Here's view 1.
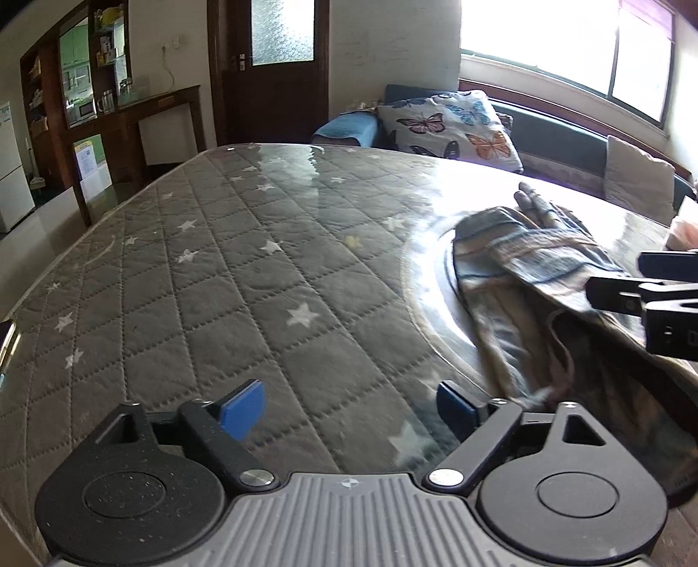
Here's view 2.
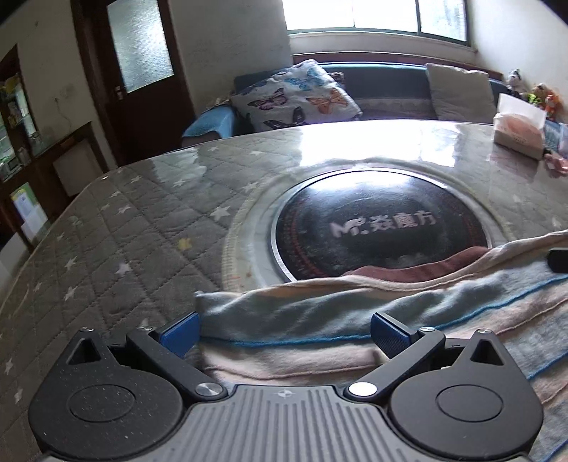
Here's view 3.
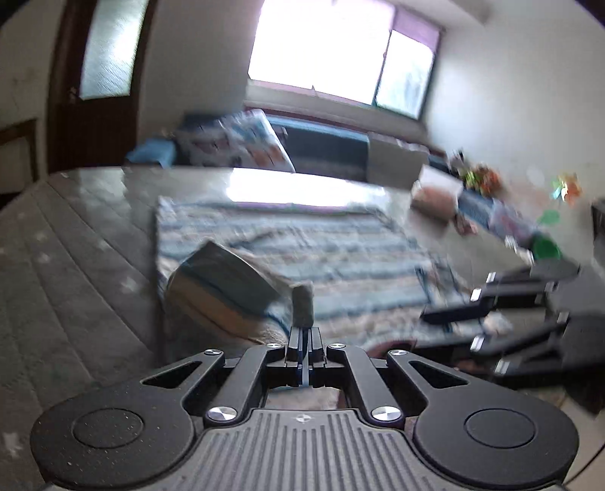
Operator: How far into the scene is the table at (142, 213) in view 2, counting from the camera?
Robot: 33.3 cm.
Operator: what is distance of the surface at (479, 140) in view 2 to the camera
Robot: 38.9 cm.
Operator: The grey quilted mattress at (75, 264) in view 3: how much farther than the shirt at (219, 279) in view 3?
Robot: 6.9 cm.
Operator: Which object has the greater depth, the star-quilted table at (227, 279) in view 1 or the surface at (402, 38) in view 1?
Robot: The surface at (402, 38) in view 1.
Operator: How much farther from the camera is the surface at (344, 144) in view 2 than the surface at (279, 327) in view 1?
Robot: 18.0 cm.
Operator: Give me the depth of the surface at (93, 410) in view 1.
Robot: 16.0 cm.
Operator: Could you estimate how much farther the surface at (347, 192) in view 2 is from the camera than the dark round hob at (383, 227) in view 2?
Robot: 5.2 cm.
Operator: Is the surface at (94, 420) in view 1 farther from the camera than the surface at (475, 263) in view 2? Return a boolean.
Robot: False
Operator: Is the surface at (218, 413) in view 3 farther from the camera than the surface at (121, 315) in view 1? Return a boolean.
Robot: False
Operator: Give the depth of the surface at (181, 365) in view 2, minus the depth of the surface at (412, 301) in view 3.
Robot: -23.9 cm.
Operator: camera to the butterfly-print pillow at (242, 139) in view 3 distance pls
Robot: 150.1 cm.
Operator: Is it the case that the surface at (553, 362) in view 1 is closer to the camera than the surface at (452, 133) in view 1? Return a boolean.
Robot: True
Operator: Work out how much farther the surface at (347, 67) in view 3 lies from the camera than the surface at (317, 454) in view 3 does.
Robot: 227.9 cm.
